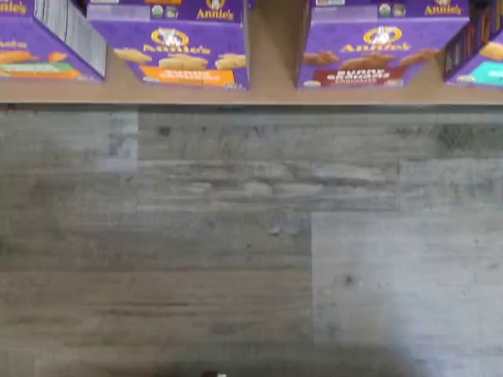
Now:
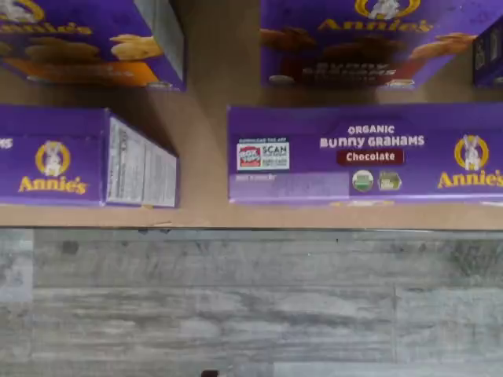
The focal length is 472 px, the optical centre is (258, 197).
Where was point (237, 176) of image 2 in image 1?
[316, 10]
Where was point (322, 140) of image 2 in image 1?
out of view
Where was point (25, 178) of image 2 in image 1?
[200, 12]
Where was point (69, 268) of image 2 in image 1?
[164, 146]
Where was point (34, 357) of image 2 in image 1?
[139, 209]
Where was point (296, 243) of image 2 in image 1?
[327, 128]
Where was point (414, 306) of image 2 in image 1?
[413, 172]
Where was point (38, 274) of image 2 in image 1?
[141, 150]
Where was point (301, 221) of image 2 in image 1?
[334, 99]
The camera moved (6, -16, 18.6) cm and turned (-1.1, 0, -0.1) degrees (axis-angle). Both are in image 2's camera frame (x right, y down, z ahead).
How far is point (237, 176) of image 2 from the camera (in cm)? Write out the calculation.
Match in image 1: (316, 10)
Lens distortion: small
Corrected for the turn = (316, 10) rotated by (1.1, 0, 0.1) degrees = (317, 0)
Shift in y = 0 - 176 = -176 px
Pixels from centre = 0 - 197 = -197 px
Depth = (focal length · move down - pixels from centre · move ahead) / shift = (472 · (-16) - (-197) · 18.6) / (-176) = (-7552 - (-3664.2)) / (-176) = -3887.8 / (-176) = 22.1 cm
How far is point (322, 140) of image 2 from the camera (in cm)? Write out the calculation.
Match in image 1: out of view, so can't triangulate
Depth ≈ 22.2 cm
